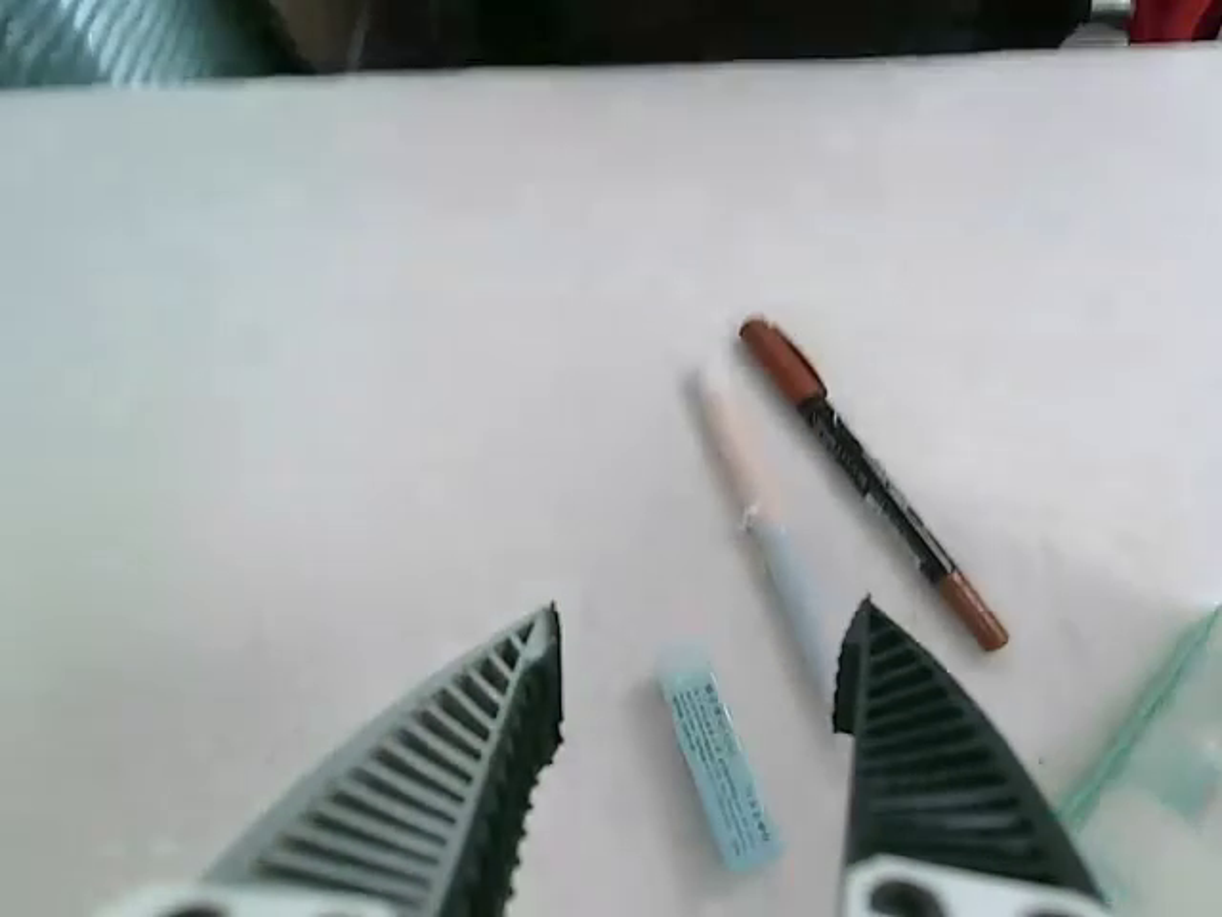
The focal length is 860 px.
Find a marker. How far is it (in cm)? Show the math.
Position in the image: (783, 362)
Opposite edges: (752, 319), (998, 648)
Size in the image = √((998 − 752)² + (648 − 319)²) = 411 px
Physical size ≈ 14.7 cm
Depth = focal length × physical size ÷ size in the image = 860 × 14.7 ÷ 411 = 30.8 cm
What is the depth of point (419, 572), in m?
0.32
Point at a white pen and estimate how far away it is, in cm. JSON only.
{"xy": [795, 597], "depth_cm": 29.8}
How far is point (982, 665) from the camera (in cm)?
28.4
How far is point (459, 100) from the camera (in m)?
0.45
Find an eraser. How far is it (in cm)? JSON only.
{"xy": [745, 830], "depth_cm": 25.3}
